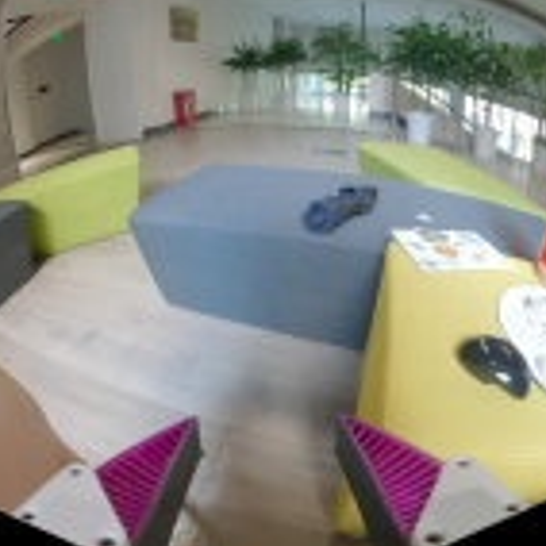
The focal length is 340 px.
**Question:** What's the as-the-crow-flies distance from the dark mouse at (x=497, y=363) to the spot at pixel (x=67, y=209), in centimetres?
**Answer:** ~166.3 cm

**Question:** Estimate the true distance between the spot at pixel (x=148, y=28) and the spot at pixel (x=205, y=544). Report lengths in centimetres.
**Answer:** ~577.2 cm

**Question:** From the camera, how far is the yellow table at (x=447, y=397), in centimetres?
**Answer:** ~29.3 cm

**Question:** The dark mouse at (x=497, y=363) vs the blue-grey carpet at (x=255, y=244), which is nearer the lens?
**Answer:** the dark mouse

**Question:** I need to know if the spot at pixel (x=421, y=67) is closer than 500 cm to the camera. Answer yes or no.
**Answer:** yes

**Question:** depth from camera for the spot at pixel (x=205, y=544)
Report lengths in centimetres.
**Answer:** ~45.2 cm

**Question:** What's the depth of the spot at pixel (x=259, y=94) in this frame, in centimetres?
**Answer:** ~591.9 cm

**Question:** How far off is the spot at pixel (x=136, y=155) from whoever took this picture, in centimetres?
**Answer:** ~148.7 cm

